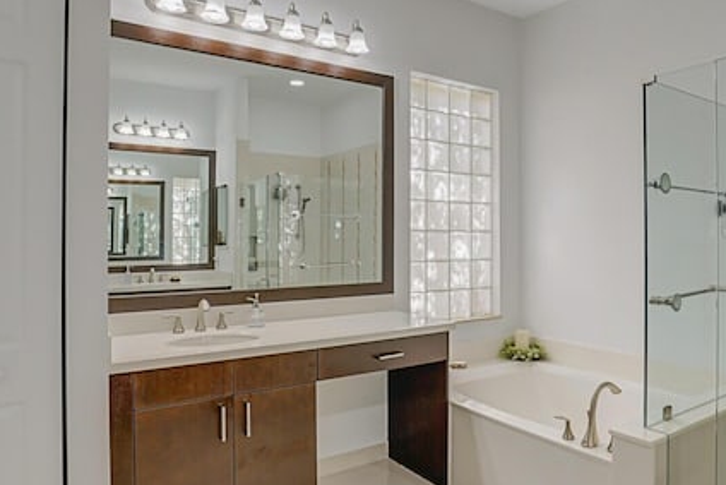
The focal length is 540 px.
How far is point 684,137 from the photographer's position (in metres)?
2.05

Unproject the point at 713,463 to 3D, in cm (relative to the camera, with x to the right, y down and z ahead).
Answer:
(125, 79, 192)

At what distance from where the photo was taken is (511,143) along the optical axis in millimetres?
3659

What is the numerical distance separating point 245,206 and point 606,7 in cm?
242

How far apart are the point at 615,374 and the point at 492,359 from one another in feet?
2.44

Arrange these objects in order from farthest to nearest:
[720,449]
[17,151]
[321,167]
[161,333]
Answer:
[321,167] > [161,333] > [720,449] > [17,151]

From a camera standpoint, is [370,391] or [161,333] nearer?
[161,333]

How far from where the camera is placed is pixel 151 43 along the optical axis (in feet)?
7.95

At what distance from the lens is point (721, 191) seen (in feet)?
6.71

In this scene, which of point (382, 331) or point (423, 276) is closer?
point (382, 331)

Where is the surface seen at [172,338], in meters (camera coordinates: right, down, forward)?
(-0.81, 0.40, 2.32)

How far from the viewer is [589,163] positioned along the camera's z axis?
326cm

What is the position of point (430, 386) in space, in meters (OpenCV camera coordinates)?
(0.35, 0.74, 2.82)

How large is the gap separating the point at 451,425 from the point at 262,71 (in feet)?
6.64

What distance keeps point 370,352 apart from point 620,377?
162 centimetres

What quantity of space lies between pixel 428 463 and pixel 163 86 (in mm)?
2281

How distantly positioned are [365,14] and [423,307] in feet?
5.79

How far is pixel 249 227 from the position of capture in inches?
107

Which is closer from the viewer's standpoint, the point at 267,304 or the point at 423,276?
the point at 267,304

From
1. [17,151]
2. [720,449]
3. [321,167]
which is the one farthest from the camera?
[321,167]

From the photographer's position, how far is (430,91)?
3.44 meters

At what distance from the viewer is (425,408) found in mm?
2859

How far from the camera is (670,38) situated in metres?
2.86
